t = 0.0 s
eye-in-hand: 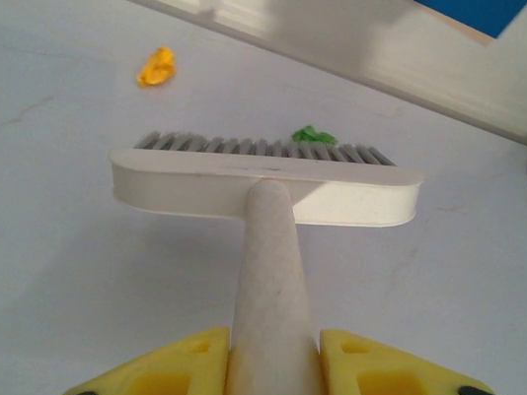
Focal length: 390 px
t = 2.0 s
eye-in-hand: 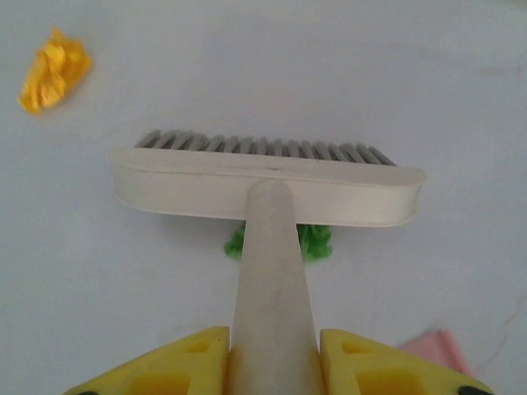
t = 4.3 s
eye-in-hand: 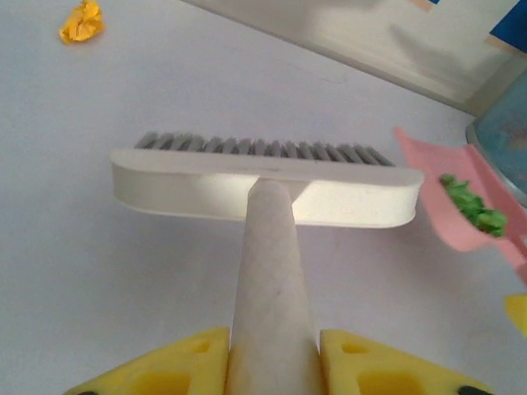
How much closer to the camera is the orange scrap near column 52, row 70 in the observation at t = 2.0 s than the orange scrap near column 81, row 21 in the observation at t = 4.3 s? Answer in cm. 12.3 centimeters
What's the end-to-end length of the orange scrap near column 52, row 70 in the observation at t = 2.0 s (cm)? 5.9 centimeters
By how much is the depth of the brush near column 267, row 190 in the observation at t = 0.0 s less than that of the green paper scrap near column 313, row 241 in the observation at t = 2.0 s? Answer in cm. 7.7 centimeters
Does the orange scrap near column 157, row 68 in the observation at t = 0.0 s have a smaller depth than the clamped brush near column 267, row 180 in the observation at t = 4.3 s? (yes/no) No
